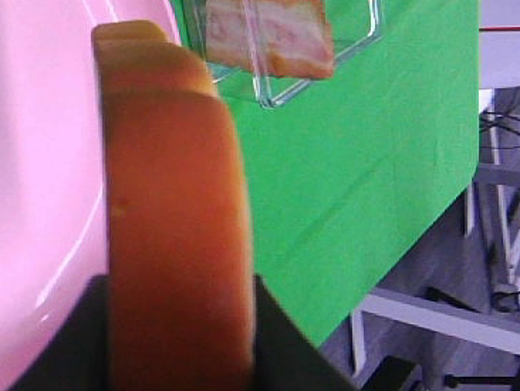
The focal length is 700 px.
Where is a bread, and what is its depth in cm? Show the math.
Pixel: (179, 225)
Edge pixels: (110, 276), (252, 270)
Size in pixels = √((252 − 110)² + (276 − 270)²) = 142 px
Physical size ≈ 1.7 cm
Distance from the camera = focal length × physical size / size in pixels = 700 × 1.7 / 142 = 8.4 cm
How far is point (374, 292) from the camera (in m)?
2.163
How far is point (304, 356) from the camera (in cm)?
8.9
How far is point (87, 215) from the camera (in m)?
0.325
